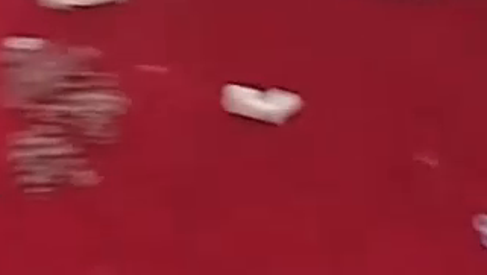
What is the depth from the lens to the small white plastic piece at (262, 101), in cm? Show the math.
Edge pixels: (220, 98), (302, 108)
True size across the line of sight ≈ 4.2 cm
Size in the image = √((302 − 220)² + (108 − 98)²) = 83 px
Focal length ≈ 930 px
Depth = focal length × true size ÷ size in the image = 930 × 4.2 ÷ 83 = 47.1 cm
